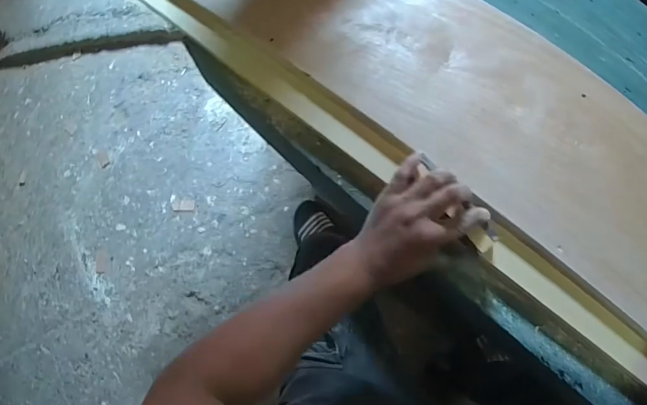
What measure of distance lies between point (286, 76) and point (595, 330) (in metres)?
0.56

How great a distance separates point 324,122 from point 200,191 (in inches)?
34.42

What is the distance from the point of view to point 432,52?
21.21 inches

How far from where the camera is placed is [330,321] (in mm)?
425

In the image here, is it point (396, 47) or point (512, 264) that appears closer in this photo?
point (512, 264)

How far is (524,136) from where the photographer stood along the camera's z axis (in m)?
0.48

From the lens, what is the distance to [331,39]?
1.860ft

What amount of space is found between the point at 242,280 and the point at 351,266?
2.750ft

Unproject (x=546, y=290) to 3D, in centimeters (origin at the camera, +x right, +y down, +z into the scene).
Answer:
(27.4, 11.2, 43.0)

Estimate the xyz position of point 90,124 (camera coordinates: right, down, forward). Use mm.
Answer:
(-1020, -325, 1483)

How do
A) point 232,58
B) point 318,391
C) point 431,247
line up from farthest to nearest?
point 232,58, point 318,391, point 431,247

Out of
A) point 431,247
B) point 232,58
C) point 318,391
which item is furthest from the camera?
point 232,58

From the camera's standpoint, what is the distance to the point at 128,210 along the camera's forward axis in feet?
4.36

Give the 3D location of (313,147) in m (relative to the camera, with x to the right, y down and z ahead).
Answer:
(-0.015, -0.077, 0.557)

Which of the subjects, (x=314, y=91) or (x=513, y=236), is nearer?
(x=513, y=236)

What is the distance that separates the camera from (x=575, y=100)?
483mm

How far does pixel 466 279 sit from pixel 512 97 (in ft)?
0.86

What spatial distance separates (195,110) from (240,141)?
0.26m

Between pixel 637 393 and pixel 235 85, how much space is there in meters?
0.79

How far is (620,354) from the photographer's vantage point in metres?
0.38

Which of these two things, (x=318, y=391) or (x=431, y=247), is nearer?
(x=431, y=247)

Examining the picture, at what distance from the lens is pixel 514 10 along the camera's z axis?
623mm

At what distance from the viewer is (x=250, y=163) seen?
4.316 feet
